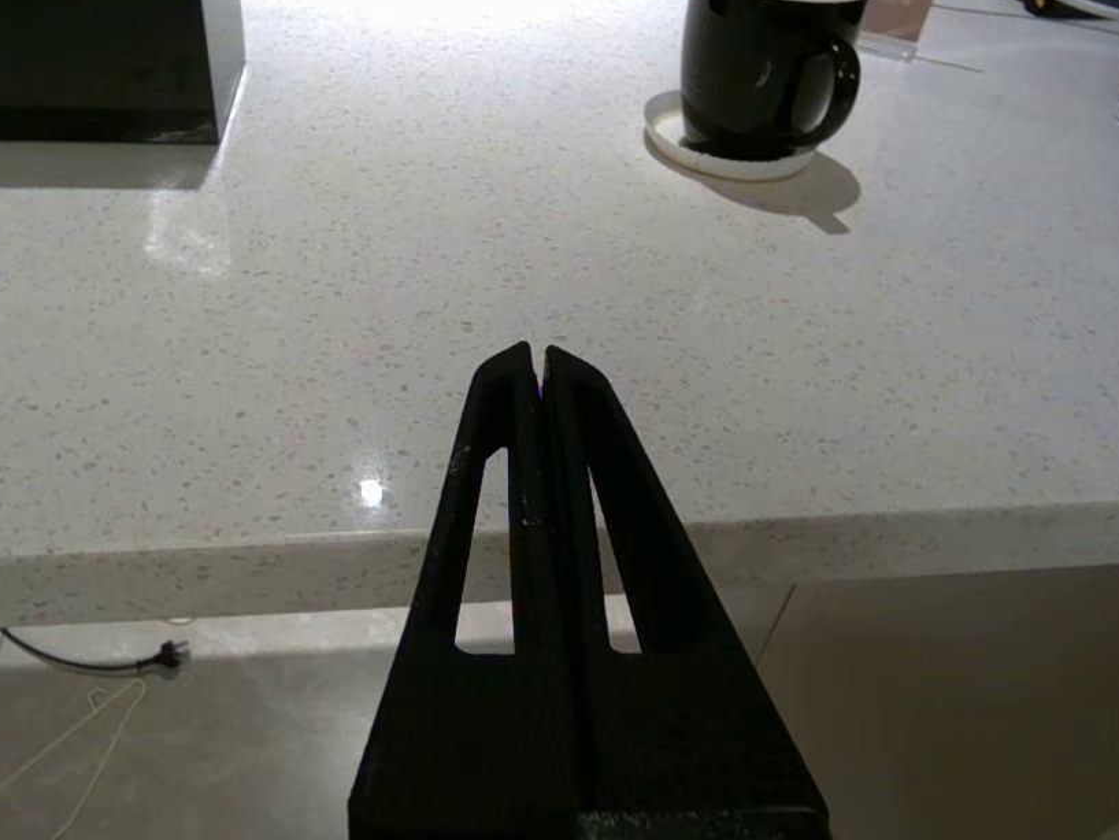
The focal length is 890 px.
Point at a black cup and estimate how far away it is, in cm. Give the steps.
Position in the image: (773, 13)
Edges: (683, 43), (859, 70)
Size in pixels = sqrt((859 - 683)**2 + (70 - 43)**2) = 178 px
True size ~ 9.1 cm
Distance from the camera = focal length * true size / size in pixels = 890 * 9.1 / 178 = 45.5 cm
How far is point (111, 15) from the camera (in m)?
0.43
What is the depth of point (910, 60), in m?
0.64
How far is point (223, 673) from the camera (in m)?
1.20
